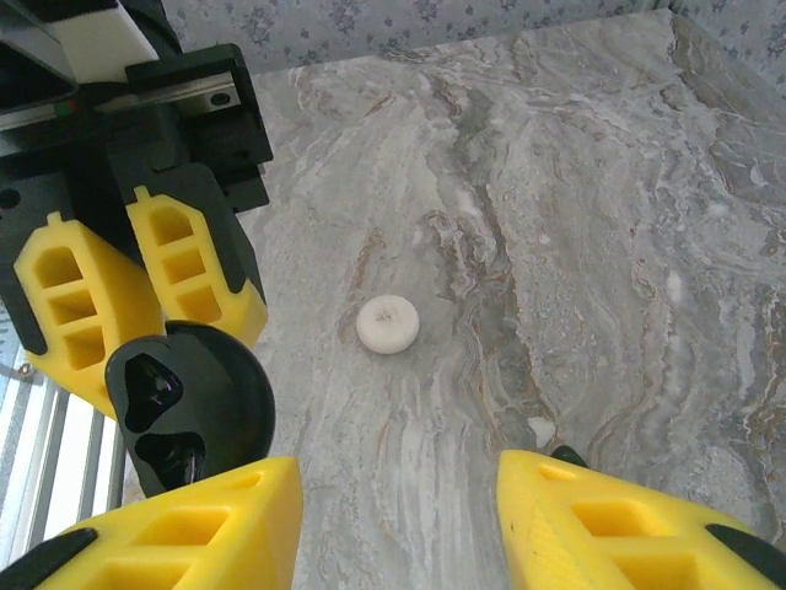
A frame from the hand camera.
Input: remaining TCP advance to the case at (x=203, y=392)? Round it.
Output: 0.02 metres
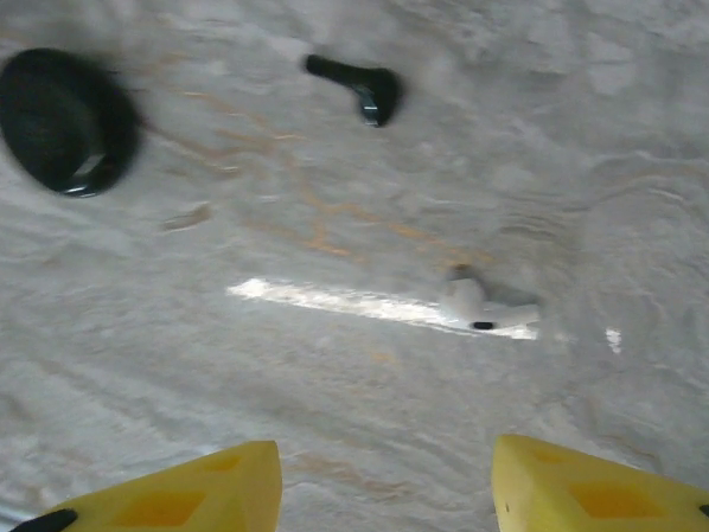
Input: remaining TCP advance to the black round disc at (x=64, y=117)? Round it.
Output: 0.09 metres
